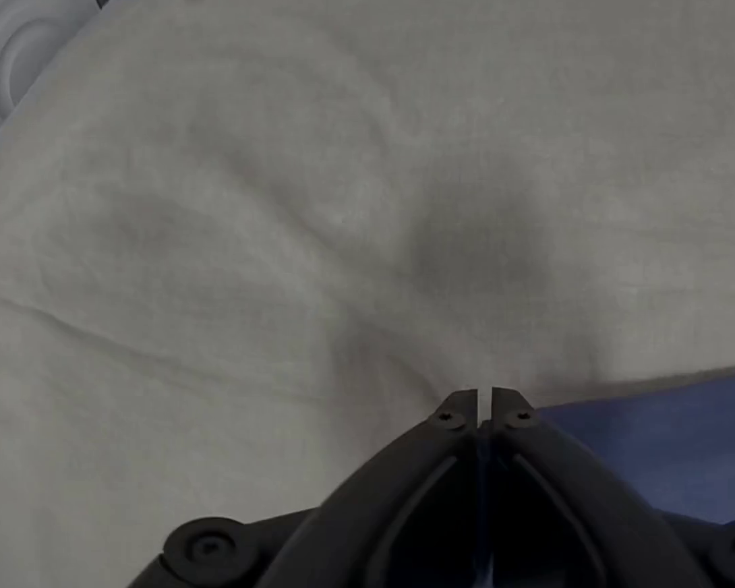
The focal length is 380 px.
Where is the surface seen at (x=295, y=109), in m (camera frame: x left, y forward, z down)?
(0.047, 0.208, -0.104)

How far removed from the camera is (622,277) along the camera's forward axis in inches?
5.01

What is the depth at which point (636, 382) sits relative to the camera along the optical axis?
114 millimetres

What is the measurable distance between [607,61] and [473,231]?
15.2cm

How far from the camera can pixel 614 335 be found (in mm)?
122

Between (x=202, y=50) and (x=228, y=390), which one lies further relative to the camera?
(x=202, y=50)

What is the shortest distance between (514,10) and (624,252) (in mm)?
206

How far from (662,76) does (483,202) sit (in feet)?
0.502

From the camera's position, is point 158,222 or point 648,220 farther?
point 158,222

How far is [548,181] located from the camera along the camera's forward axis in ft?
0.493

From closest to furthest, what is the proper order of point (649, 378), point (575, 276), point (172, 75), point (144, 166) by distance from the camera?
point (649, 378)
point (575, 276)
point (144, 166)
point (172, 75)

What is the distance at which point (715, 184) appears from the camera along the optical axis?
0.410ft

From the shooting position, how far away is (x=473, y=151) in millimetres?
166

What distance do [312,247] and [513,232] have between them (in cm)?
8.6

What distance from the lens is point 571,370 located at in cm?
12.3

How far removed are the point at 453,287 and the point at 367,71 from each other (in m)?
0.150

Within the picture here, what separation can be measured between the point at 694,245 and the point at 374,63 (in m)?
0.207

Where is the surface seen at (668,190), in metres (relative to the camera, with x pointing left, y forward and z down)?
(-0.135, 0.132, -0.044)

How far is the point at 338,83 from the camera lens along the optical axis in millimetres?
209

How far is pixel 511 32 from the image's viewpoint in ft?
0.650

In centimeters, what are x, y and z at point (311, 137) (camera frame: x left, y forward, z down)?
(3.3, 19.5, -8.1)

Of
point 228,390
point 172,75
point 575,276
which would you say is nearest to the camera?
point 575,276

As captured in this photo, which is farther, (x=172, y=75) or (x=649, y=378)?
(x=172, y=75)
